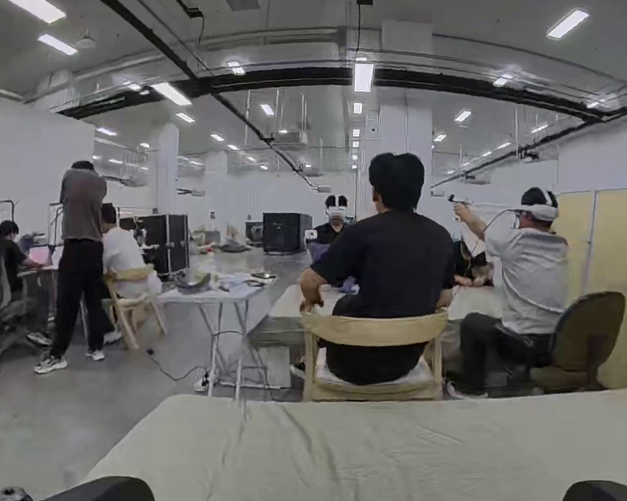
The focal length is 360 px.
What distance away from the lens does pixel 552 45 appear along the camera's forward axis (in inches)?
223.74

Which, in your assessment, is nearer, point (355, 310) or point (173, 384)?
point (355, 310)

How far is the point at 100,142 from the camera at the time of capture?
7158 mm

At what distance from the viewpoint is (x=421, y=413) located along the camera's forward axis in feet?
2.94

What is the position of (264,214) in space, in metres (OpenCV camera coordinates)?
(-1.155, -0.859, 8.395)

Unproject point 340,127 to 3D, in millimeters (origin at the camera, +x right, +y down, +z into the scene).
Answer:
(551, -2827, 7856)

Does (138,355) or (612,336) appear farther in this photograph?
(138,355)

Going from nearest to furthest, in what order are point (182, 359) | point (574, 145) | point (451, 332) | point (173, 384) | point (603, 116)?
point (451, 332), point (173, 384), point (182, 359), point (603, 116), point (574, 145)

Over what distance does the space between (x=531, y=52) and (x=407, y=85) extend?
11.311ft

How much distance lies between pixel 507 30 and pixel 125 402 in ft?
27.26

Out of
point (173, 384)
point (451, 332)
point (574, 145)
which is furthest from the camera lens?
point (574, 145)

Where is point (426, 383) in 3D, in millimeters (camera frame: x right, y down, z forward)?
(426, 504, 1242)

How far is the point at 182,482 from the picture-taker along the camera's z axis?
62.3 cm

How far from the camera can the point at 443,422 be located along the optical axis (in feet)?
2.75

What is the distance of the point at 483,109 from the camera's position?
282.06 inches

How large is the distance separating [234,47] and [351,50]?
7.076 feet

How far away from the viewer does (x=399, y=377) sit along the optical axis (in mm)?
1265

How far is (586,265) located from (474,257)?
1.10 meters

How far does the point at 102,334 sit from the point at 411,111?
6.14m

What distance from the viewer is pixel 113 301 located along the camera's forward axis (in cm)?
276.5

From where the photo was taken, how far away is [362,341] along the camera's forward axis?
1.12m

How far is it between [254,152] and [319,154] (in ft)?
4.99

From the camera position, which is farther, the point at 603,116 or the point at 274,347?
the point at 603,116
